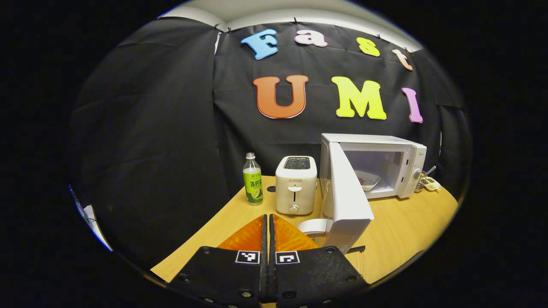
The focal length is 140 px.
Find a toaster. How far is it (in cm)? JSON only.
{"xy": [296, 185], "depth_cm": 34.3}
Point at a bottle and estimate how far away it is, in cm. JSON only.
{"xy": [252, 179], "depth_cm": 40.1}
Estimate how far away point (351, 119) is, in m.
0.639
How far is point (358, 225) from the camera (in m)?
0.083
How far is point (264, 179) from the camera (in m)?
0.624
